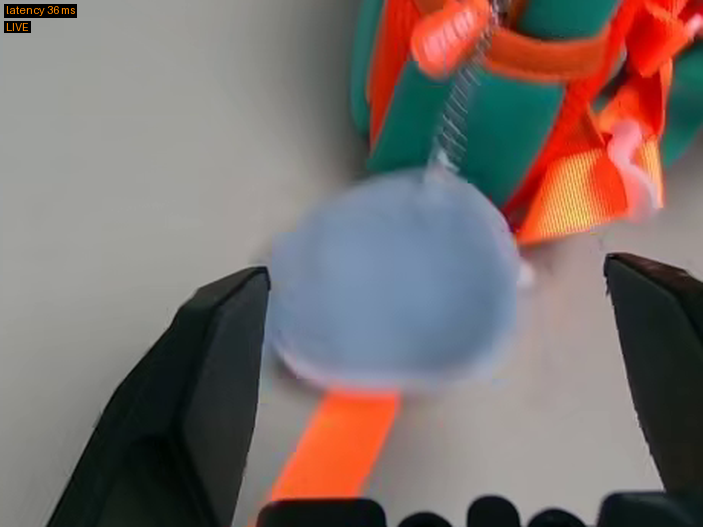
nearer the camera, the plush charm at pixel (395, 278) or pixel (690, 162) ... plush charm at pixel (395, 278)
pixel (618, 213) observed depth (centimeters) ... 21.5
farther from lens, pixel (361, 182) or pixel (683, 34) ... pixel (361, 182)
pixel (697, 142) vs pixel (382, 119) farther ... pixel (697, 142)
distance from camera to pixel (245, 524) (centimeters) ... 18.8
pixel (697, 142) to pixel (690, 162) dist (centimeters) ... 2.0
